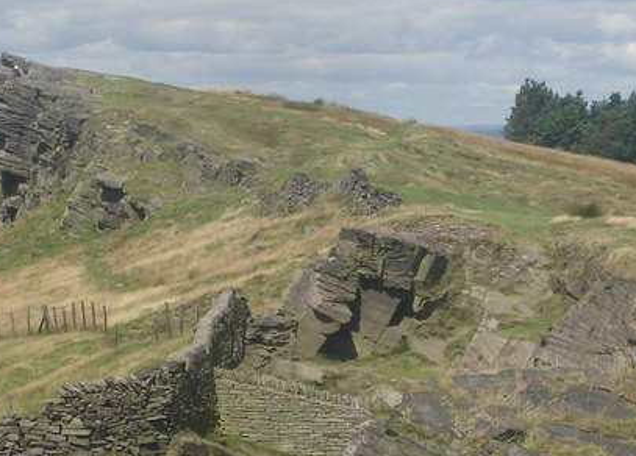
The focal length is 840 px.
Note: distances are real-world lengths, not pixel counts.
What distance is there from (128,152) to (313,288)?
4337 cm

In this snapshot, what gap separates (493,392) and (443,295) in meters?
15.8

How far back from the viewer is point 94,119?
7479 cm

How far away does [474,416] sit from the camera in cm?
1495

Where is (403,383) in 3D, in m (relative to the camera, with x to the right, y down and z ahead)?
(2.32, 4.27, 23.42)

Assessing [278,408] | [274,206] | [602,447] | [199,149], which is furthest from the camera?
[199,149]

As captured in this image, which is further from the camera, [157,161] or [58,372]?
[157,161]

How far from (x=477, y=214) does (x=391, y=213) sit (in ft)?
13.2

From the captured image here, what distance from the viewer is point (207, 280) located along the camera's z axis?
40238 millimetres

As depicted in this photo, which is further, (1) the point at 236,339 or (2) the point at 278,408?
(1) the point at 236,339

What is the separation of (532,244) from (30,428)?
2278 centimetres

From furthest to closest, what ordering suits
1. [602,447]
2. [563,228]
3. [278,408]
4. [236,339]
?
[563,228] > [236,339] > [278,408] > [602,447]

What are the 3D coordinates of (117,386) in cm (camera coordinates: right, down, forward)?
(-453, 360, 1859)

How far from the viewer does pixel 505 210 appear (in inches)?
1915

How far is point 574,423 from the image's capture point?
14.6 meters

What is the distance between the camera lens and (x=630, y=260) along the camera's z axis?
31.7 m

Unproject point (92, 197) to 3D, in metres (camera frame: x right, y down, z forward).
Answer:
(-17.42, -2.38, 63.47)

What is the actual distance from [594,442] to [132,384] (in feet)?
32.2

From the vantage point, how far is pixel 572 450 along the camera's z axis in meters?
13.4

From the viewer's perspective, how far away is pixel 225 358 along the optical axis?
24.4 meters

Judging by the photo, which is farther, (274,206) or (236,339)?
(274,206)

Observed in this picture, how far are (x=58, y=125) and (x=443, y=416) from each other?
67065 mm

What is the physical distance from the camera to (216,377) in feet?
72.3
